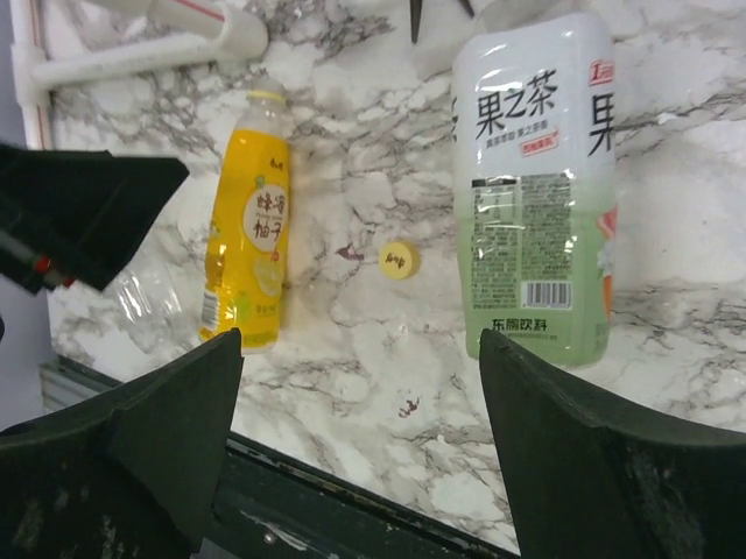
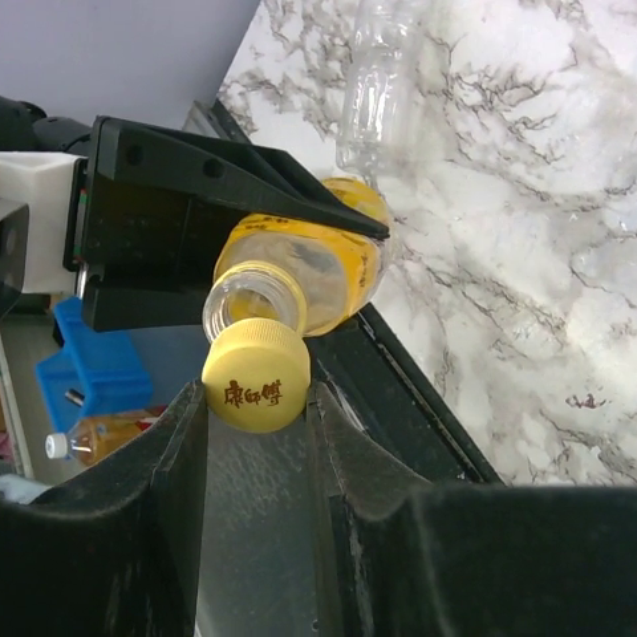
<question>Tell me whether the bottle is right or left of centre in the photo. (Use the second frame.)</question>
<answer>Left.</answer>
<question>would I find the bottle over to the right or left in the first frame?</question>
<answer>Right.</answer>
